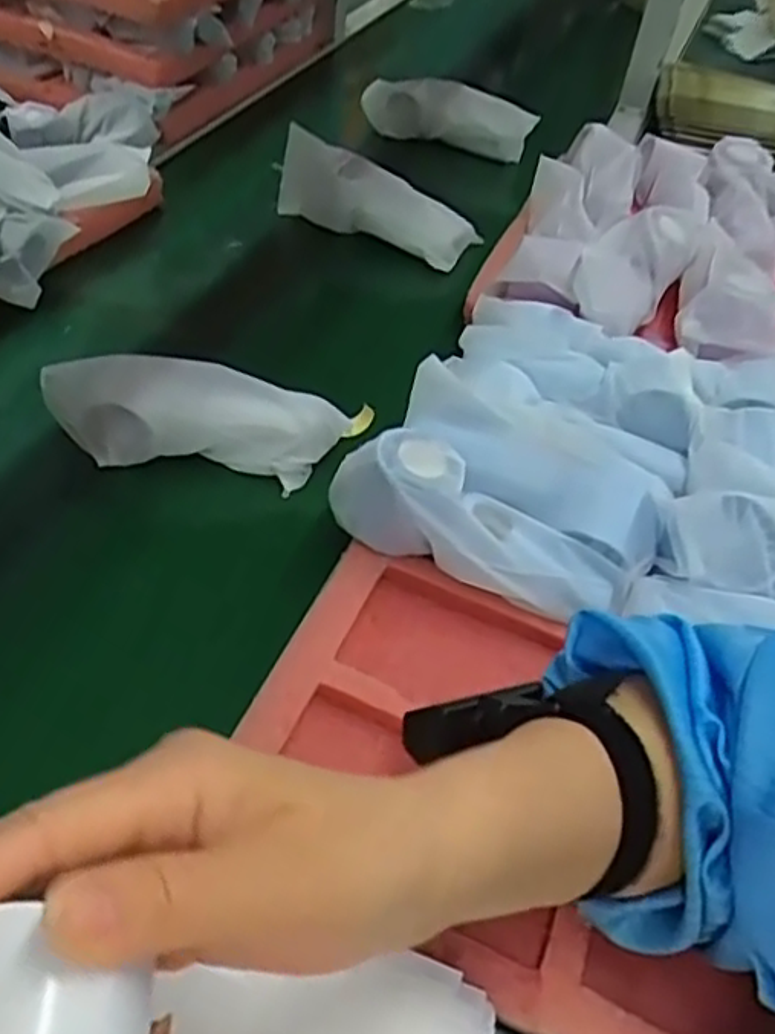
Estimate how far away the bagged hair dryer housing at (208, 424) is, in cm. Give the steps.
Edge pixels: (39, 375), (366, 429)
Real size ~ 22.1 cm
Apparent size = sqrt((366 - 39)**2 + (429 - 375)**2) = 331 px
Focal length ~ 860 px
Depth = focal length * real size / apparent size = 860 * 22.1 / 331 = 57.4 cm
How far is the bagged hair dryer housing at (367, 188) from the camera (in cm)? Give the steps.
Edge pixels: (286, 146), (482, 242)
Real size ~ 20.5 cm
Apparent size = sqrt((482 - 286)**2 + (242 - 146)**2) = 218 px
Depth = focal length * real size / apparent size = 860 * 20.5 / 218 = 80.9 cm
